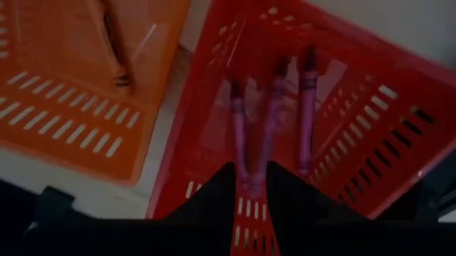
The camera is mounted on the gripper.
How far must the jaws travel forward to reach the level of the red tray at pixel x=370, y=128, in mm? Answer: 35 mm
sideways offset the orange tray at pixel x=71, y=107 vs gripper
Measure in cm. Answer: left by 10.8 cm
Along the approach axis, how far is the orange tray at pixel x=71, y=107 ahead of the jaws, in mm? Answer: 41 mm
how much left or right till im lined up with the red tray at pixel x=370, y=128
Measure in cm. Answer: right by 7.4 cm
